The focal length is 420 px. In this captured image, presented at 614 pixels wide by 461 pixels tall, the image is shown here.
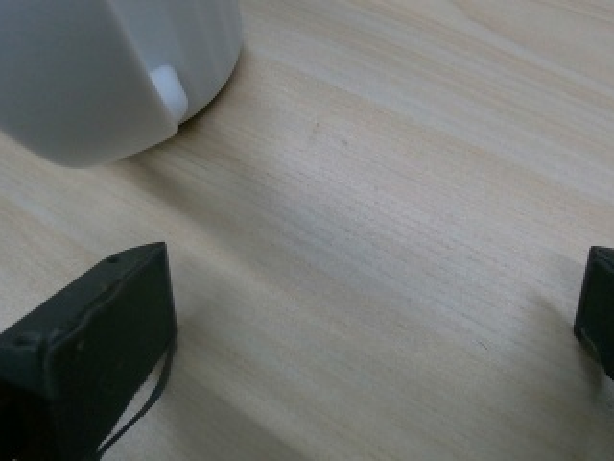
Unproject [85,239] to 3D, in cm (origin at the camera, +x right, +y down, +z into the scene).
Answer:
(-5.7, 0.2, 11.1)

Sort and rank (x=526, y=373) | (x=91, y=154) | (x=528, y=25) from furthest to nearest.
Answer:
(x=528, y=25) > (x=526, y=373) > (x=91, y=154)

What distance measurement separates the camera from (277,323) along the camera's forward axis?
0.322 feet

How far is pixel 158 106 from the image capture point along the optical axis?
0.064 meters

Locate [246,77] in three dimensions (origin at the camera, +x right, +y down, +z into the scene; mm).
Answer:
(-19, -49, 135)

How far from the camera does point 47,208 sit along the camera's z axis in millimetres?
116

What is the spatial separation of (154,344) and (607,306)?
83 mm

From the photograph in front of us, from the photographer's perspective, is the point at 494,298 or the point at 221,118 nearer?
the point at 494,298

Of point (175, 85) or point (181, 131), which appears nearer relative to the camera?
point (175, 85)

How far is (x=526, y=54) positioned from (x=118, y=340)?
5.71 inches

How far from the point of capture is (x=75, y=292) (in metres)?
0.065

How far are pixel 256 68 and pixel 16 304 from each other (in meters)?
0.094

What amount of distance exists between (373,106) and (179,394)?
95mm

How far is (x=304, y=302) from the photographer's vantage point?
10.0cm

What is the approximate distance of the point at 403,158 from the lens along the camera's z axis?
4.64 inches

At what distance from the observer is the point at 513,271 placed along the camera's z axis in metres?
0.101

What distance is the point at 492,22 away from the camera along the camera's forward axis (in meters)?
0.143
